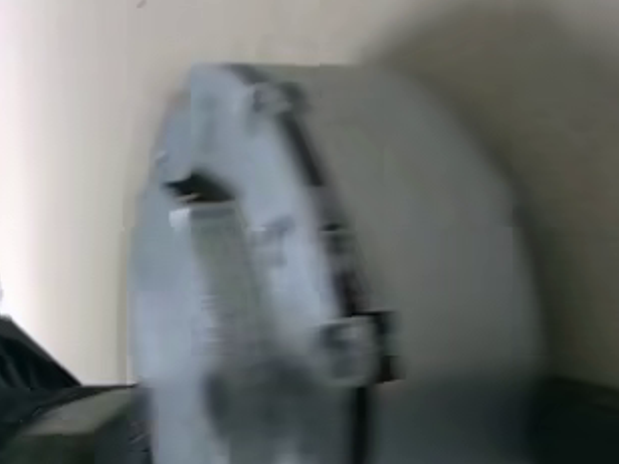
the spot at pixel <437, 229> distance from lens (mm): 94
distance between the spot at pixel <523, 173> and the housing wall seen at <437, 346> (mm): 32
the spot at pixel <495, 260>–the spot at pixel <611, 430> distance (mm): 24
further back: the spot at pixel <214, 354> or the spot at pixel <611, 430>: spot at pixel <214, 354>
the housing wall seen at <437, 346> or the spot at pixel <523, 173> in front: housing wall seen at <437, 346>
